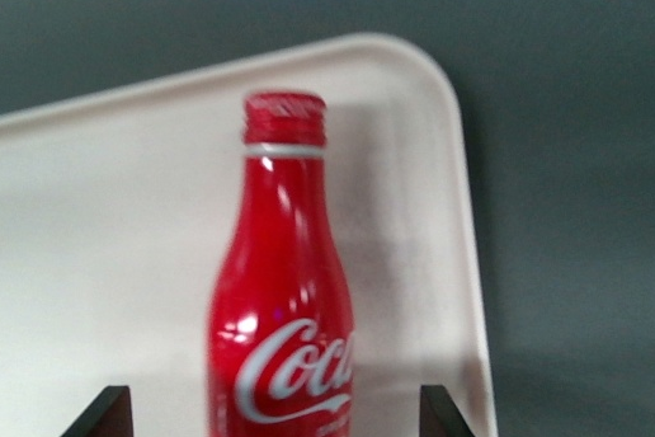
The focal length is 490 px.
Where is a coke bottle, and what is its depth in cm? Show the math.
Location: (284, 341)
Opposite edges: (211, 311), (350, 311)
Apparent span = 350 - 211 = 139 px
Real span ~ 4.9 cm
Depth = focal length * real span / apparent span = 490 * 4.9 / 139 = 17.3 cm
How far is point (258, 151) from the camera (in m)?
0.167
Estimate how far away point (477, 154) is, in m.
0.198
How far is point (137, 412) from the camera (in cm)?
24.0
